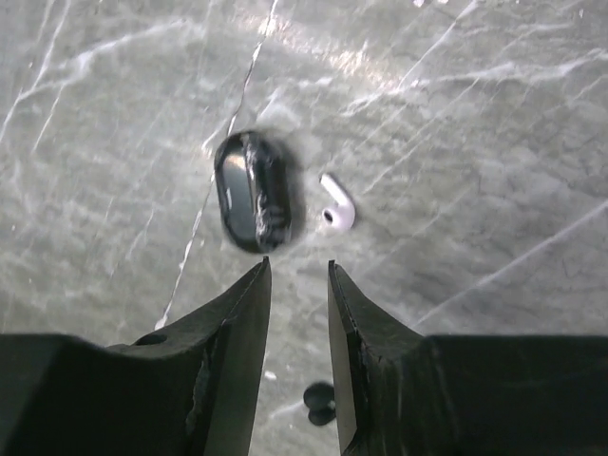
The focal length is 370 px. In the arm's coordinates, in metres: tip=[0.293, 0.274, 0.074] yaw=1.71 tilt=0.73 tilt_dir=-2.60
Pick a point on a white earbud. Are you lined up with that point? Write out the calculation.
White earbud: pixel (338, 216)
Where the gripper would land if lowered vertically: (340, 236)
Error right in the picture ≈ -0.001 m
Error up in the picture ≈ 0.012 m
Picture right, in the arm's axes = (cos(yaw), sin(yaw)) = (cos(1.71), sin(1.71)) = (-0.139, 0.990)
Picture up, in the arm's axes = (-sin(yaw), cos(yaw)) = (-0.990, -0.139)
Move = error right × picture right + error up × picture up = -0.001 × (-0.139, 0.990) + 0.012 × (-0.990, -0.139) = (-0.012, -0.003) m
Target = tip + move = (0.293, 0.274) + (-0.012, -0.003) = (0.281, 0.271) m
Length of the move = √((-0.012)² + (-0.003)²) = 0.012 m
Lined up (within 0.02 m)? 0.012 < 0.02, so yes
